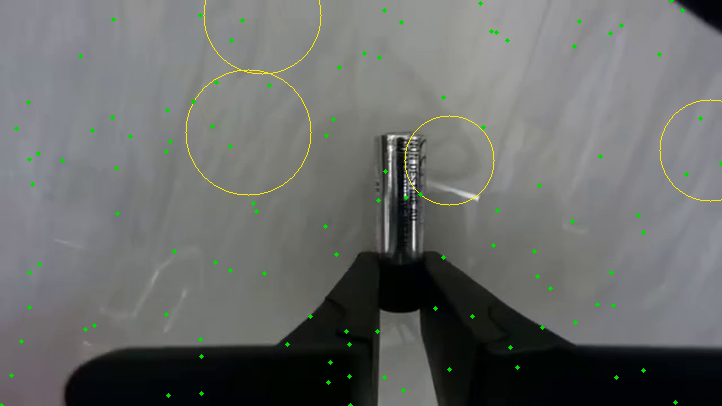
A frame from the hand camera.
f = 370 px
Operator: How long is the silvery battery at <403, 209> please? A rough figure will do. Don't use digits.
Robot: three centimetres
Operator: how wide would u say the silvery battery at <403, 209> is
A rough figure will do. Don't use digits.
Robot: one centimetre
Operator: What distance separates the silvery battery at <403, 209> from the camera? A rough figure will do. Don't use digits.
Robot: ten centimetres
